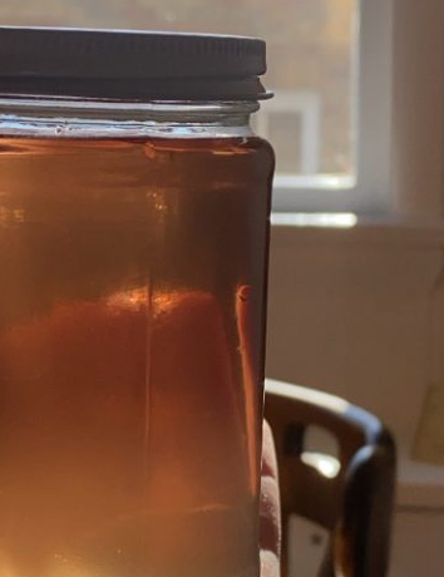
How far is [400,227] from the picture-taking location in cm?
186

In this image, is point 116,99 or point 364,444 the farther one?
point 364,444

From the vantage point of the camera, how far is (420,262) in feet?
6.26

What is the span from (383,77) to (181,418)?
1.68 metres

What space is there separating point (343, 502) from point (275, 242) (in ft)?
2.36

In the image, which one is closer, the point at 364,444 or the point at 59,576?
the point at 59,576

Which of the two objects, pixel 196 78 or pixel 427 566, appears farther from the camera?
pixel 427 566

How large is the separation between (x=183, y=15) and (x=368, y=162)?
1.31ft

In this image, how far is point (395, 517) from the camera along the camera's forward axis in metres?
1.78

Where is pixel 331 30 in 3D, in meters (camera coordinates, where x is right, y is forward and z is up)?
(0.18, 2.03, 0.43)

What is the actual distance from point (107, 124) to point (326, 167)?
1708 millimetres

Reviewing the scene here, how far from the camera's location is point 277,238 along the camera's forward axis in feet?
6.26

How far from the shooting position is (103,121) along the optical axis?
0.39m

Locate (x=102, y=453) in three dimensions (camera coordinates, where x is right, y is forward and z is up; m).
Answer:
(-0.04, 0.38, -0.05)

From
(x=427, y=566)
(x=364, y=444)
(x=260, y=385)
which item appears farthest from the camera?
(x=427, y=566)

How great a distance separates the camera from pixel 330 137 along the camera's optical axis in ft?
6.78

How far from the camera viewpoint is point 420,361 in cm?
194

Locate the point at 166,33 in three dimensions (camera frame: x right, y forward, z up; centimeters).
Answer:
(-2, 35, 7)

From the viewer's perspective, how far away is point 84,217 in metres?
0.38

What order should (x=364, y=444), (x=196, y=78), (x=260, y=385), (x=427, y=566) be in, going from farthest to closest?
(x=427, y=566), (x=364, y=444), (x=260, y=385), (x=196, y=78)

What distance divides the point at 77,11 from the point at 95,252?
5.79ft

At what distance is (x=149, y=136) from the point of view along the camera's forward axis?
39 centimetres

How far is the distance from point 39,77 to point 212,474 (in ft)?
0.47
